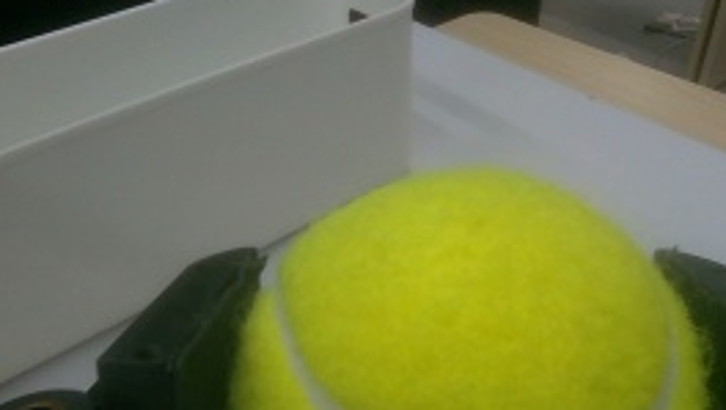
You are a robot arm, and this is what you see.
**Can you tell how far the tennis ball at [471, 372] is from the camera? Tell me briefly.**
The camera sees the tennis ball at [471, 372] at a depth of 53 millimetres.

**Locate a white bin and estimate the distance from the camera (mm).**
[97, 163], 219 millimetres

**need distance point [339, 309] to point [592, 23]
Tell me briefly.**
The actual distance between point [339, 309] and point [592, 23] is close to 2252 millimetres.

